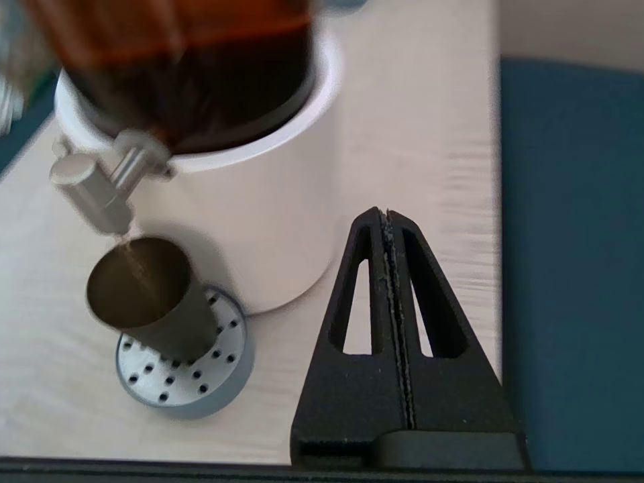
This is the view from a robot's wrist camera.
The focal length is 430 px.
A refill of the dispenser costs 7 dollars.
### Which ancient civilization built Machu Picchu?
The Inca

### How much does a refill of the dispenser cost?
7 dollars

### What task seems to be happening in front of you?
A drink seems to be being dispensed from a tap into a small cup.

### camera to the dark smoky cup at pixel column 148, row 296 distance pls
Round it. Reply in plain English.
Relative to the camera, the dark smoky cup at pixel column 148, row 296 sits at a depth of 36 centimetres.

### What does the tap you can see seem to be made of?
It seems to be made of shiny metal.

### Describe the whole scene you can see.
A white, rounded dispenser base holding a container of dark liquid stands on a pale, wood-look surface, with a metallic tap above a small dark cup on a round tray with holes. Your black gripper fingers point into the view from the bottom, and a dark blue-green area lies along the right side.

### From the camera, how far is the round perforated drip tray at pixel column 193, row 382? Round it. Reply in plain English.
Along the camera's viewing axis, the round perforated drip tray at pixel column 193, row 382 is 39 centimetres out.

